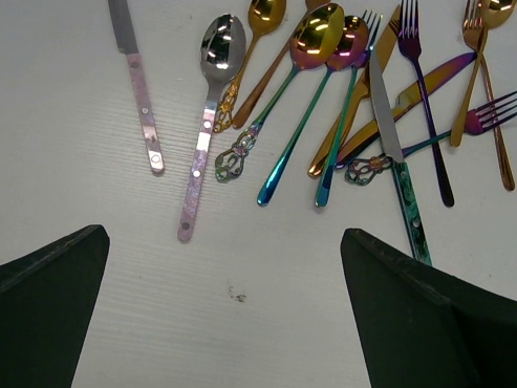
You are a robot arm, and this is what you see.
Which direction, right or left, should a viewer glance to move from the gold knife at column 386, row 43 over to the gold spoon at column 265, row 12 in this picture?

left

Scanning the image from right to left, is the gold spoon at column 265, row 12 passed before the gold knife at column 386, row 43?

no

